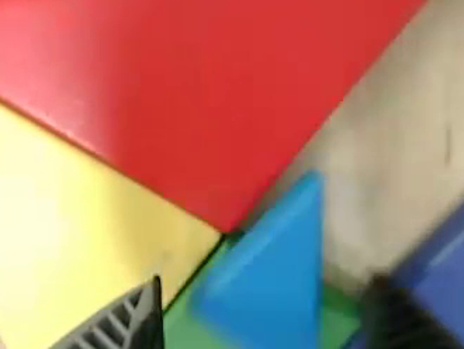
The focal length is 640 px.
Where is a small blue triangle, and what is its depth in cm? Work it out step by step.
Location: (260, 296)
Opposite edges: (200, 283), (320, 287)
Size in the image = sqrt((320 - 200)**2 + (287 - 283)**2) = 120 px
Real size ~ 2.3 cm
Distance = focal length * real size / size in the image = 640 * 2.3 / 120 = 12.3 cm
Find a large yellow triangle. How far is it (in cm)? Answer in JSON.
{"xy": [56, 234], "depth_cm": 12.7}
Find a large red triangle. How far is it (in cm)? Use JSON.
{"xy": [194, 68], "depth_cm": 10.7}
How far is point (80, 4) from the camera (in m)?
0.10
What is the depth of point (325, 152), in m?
0.12
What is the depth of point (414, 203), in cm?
12.8
